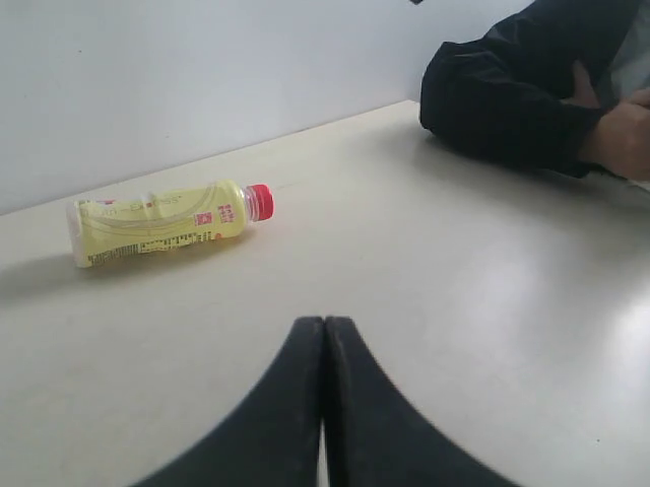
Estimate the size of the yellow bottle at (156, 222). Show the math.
Real size ≈ 19.7 cm
Opposite edges: (71, 235), (273, 206)
Apparent size = √((273 − 71)² + (235 − 206)²) = 204 px
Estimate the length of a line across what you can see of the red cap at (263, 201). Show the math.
Real size ≈ 3.8 cm
Opposite edges: (260, 184), (267, 218)
Apparent size = √((267 − 260)² + (218 − 184)²) = 35 px
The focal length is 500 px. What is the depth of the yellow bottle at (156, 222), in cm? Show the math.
Depth = focal length × real size ÷ apparent size = 500 × 19.7 ÷ 204 = 48.3 cm
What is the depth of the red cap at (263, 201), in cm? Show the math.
Depth = focal length × real size ÷ apparent size = 500 × 3.8 ÷ 35 = 54.3 cm
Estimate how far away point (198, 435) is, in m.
0.338
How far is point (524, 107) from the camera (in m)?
0.654
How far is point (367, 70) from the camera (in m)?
0.890
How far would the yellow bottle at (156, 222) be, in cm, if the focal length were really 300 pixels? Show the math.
Depth = focal length × real size ÷ apparent size = 300 × 19.7 ÷ 204 = 29.0 cm
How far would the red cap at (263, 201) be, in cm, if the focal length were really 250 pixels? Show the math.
Depth = focal length × real size ÷ apparent size = 250 × 3.8 ÷ 35 = 27.1 cm
